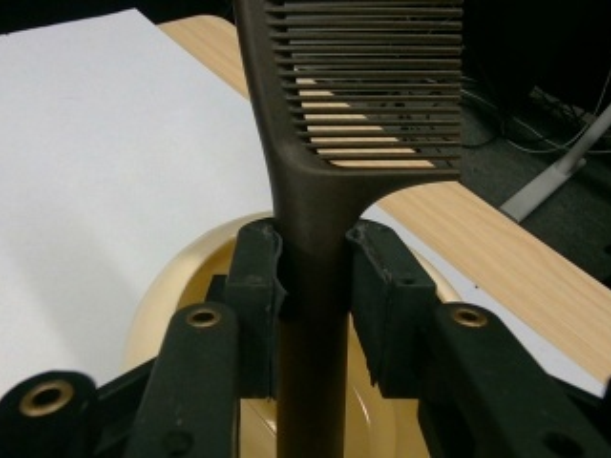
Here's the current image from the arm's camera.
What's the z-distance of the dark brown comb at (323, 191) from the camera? 8.7 cm
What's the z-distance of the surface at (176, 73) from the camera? 34.6 cm
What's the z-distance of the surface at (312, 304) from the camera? 9.2 cm
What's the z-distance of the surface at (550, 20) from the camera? 125.1 cm
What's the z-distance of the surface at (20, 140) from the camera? 26.5 cm
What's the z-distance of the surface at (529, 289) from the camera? 28.9 cm
